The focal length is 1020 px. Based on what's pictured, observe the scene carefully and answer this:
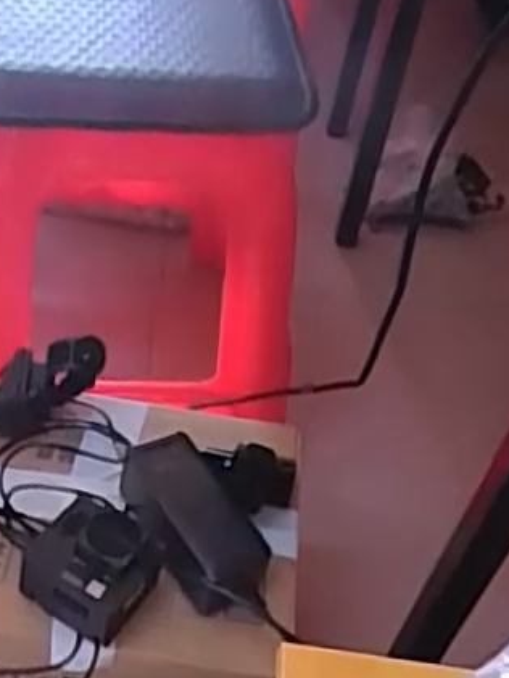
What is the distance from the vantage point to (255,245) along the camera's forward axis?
106.4 cm

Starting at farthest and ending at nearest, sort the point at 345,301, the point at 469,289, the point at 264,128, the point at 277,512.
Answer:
1. the point at 345,301
2. the point at 469,289
3. the point at 264,128
4. the point at 277,512

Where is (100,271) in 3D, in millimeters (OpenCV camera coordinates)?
(-241, -106, 1580)

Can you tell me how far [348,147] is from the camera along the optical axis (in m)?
1.68

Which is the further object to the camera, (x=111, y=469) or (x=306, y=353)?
(x=306, y=353)

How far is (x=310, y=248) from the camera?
158.4 cm

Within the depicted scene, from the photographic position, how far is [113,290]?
1.58m

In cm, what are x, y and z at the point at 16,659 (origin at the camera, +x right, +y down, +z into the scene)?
(-16.2, 22.0, 67.8)

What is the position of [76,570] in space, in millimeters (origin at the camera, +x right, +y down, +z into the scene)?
(-120, 157, 676)

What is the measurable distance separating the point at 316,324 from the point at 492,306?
0.28m

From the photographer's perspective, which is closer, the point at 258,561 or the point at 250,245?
the point at 258,561

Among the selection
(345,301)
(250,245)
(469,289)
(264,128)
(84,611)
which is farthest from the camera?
(345,301)

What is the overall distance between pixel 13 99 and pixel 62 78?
0.04m

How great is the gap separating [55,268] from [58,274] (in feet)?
0.04

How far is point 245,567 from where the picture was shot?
0.74m

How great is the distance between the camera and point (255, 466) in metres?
0.77

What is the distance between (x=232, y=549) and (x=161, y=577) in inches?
2.19

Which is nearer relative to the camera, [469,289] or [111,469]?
[111,469]

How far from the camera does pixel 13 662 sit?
0.68 m

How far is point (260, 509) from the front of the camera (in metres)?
0.78

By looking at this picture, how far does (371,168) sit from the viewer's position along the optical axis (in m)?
1.61

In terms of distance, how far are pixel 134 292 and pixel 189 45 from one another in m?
0.71

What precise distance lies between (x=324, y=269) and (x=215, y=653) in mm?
929
